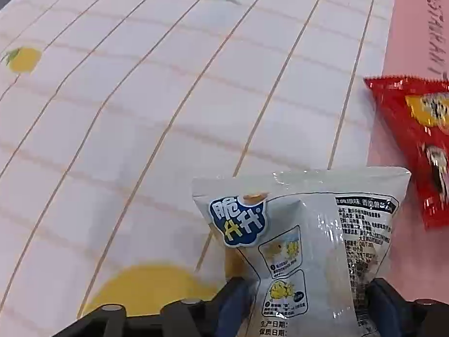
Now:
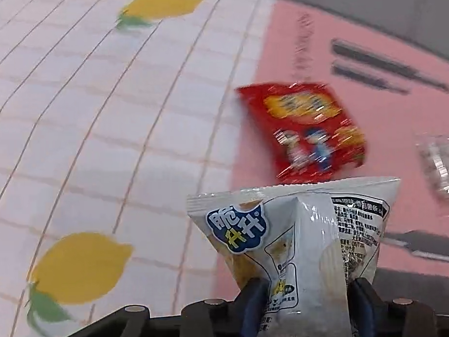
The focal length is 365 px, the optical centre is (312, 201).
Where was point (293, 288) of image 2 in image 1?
moved
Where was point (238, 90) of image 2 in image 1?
[367, 83]
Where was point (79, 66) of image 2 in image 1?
[162, 37]
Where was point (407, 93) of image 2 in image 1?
out of view
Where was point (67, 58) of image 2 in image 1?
[147, 27]
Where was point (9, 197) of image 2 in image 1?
[59, 205]
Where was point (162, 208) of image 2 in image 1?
hidden
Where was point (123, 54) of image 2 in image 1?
[218, 25]
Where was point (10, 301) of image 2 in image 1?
out of view
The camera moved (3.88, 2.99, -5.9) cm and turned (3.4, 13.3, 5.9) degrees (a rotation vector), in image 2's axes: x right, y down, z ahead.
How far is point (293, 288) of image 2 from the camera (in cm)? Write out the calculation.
In image 1: it moved, so can't triangulate
Depth by eye ~ 12.7 cm
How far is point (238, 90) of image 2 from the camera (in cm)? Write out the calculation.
In image 1: (367, 83)
Lens distortion: too large to triangulate
Depth by eye ~ 30.8 cm
